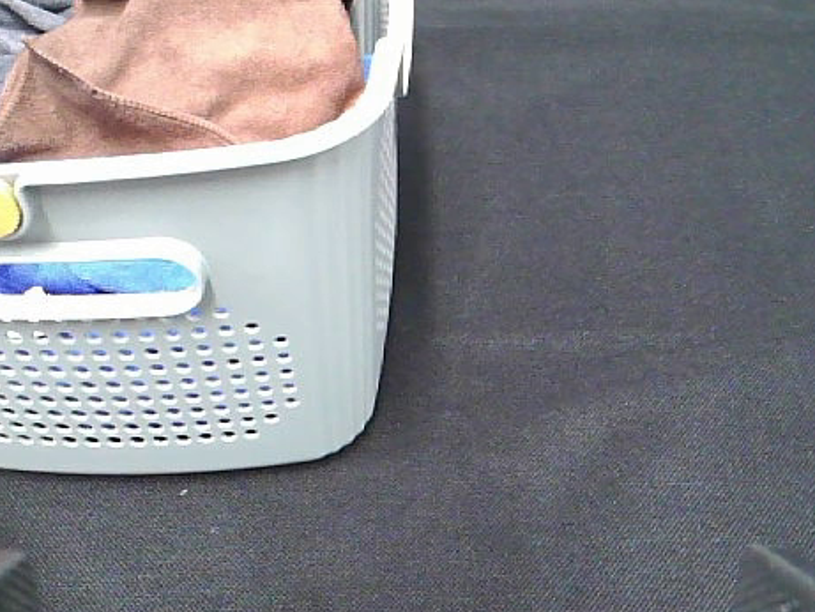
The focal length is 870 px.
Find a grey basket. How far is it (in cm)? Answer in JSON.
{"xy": [179, 368], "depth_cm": 35.6}
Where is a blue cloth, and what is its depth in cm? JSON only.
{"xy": [91, 278], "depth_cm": 41.5}
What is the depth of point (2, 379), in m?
0.361
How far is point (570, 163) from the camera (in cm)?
58.1
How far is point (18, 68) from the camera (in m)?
0.468
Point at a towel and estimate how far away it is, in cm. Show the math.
Location: (179, 76)
Endpoints: (8, 82), (359, 58)
Apparent size = √((359 − 8)² + (82 − 58)²) = 352 px
Physical size ≈ 18.9 cm
Depth = focal length × physical size / apparent size = 870 × 18.9 / 352 = 46.7 cm
